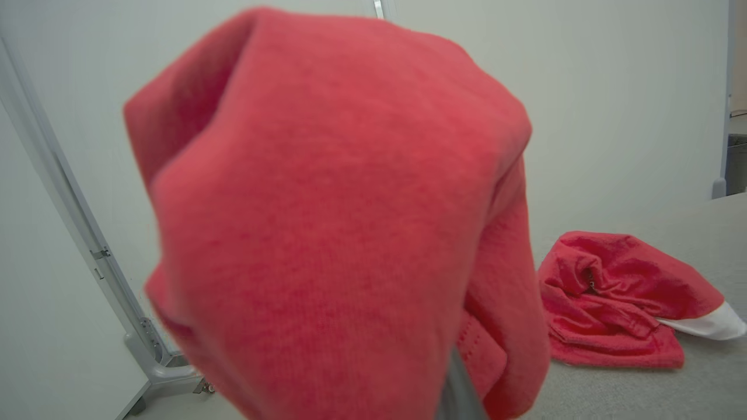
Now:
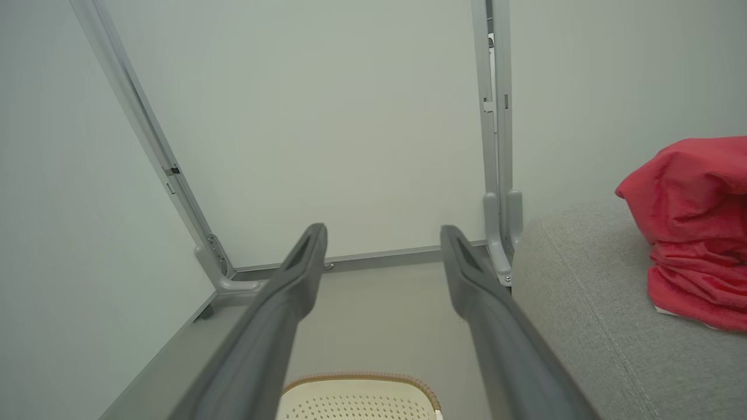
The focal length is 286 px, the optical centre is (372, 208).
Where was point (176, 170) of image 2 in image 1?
[106, 253]
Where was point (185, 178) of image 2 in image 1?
[115, 260]
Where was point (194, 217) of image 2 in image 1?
[124, 300]
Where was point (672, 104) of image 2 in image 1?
[552, 163]
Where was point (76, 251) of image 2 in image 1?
out of view
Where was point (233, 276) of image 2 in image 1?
[169, 362]
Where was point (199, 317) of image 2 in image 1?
[130, 412]
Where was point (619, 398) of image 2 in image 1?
out of view
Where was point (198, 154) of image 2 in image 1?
[131, 234]
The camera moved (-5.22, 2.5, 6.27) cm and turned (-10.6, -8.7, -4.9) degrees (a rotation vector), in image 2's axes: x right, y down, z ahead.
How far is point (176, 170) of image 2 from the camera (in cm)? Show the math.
Same point in image 1: (106, 253)
Lens distortion: too large to triangulate
Depth: about 92.3 cm
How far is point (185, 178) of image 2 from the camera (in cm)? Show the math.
Same point in image 1: (115, 260)
Lens distortion: too large to triangulate
Depth: about 95.1 cm
